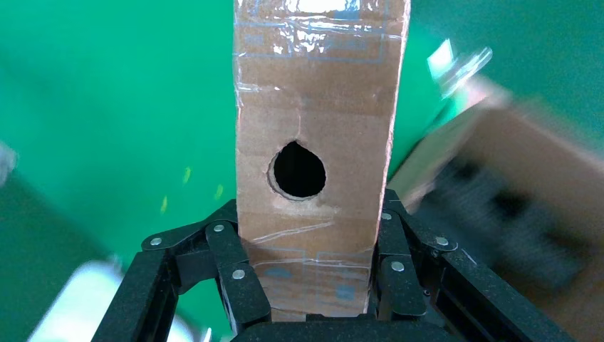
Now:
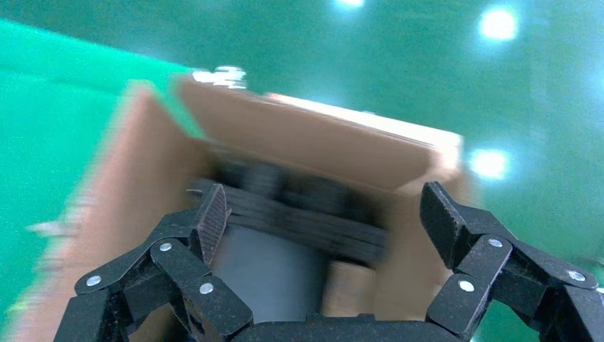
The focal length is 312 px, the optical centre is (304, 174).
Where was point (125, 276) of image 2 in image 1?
on the gripper
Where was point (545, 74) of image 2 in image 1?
out of view
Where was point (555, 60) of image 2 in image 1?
out of view
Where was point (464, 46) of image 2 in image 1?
out of view
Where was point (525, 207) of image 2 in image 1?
out of view
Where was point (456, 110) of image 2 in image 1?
out of view
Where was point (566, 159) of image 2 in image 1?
out of view
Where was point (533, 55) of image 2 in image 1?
out of view
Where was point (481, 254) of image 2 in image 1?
on the gripper
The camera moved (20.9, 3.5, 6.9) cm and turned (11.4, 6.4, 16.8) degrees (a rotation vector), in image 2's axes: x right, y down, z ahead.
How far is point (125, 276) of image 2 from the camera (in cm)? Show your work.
Match in image 1: it moves with the camera, so can't triangulate
Estimated depth ≈ 9.1 cm
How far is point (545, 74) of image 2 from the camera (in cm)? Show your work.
Match in image 1: out of view, so can't triangulate
Estimated depth ≈ 43.0 cm
